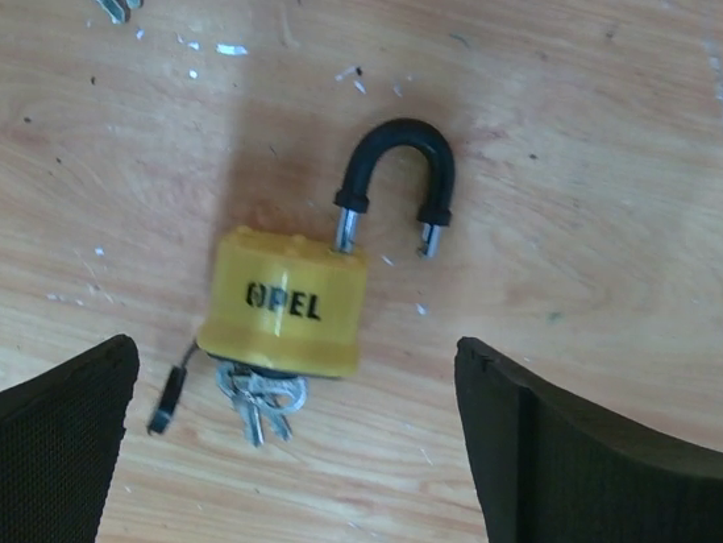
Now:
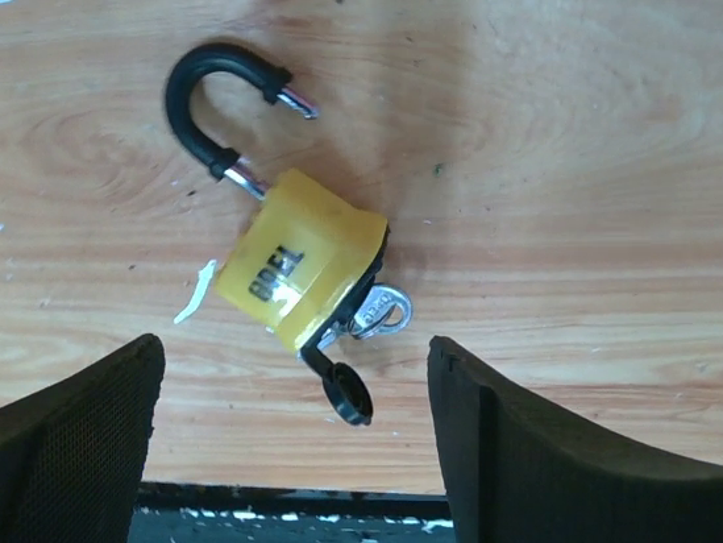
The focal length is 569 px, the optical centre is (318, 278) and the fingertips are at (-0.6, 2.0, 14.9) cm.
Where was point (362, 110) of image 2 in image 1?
[512, 249]
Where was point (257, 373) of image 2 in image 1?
[300, 462]
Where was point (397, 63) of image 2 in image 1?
[557, 221]
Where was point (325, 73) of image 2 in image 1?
[495, 209]
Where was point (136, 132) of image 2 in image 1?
[294, 204]
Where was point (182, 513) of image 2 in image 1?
out of view
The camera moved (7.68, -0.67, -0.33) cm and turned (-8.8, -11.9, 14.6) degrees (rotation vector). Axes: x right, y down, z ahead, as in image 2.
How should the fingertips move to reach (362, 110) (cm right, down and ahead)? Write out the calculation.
Match in image 1: (512, 249)
Lens distortion: small
Without the rotation = (512, 249) rotated by (8.8, 11.9, -14.6) degrees = (635, 82)
Parallax in x = 635 - 362 = 273 px
Pixels from centre = 635 - 318 = 317 px
Depth = (focal length * move right - pixels from centre * move ahead) / parallax = (569 * 7.68 - 317 * (-0.33)) / 273 = (4369.92 - (-104.61)) / 273 = 4474.53 / 273 = 16.4 cm
Right of the camera = (x - centre x) * depth / focal length = (362 - 318) * 16.4 / 569 = 1.3 cm
Down from the camera = (y - centre y) * depth / focal length = (110 - 278) * 16.4 / 569 = -4.8 cm
From the fingertips = (right, down, depth) - fingertips = (1.3, -4.8, 16.4) - (-0.6, 2.0, 14.9) = (1.9, -6.8, 1.5) cm
Between the fingers? no
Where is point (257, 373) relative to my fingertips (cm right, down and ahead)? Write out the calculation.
Match in image 1: (300, 462)
Lens distortion: small
Without the rotation = (300, 462) rotated by (8.8, 11.9, -14.6) degrees = (452, 357)
Parallax in x = 452 - 257 = 195 px
Pixels from centre = 452 - 318 = 134 px
Depth = (focal length * move right - pixels from centre * move ahead) / parallax = (569 * 7.68 - 134 * (-0.33)) / 195 = (4369.92 - (-44.22)) / 195 = 4414.14 / 195 = 22.6 cm
Right of the camera = (x - centre x) * depth / focal length = (257 - 318) * 22.6 / 569 = -2.4 cm
Down from the camera = (y - centre y) * depth / focal length = (373 - 278) * 22.6 / 569 = 3.8 cm
From the fingertips = (right, down, depth) - fingertips = (-2.4, 3.8, 22.6) - (-0.6, 2.0, 14.9) = (-1.8, 1.8, 7.7) cm
Between the fingers? no
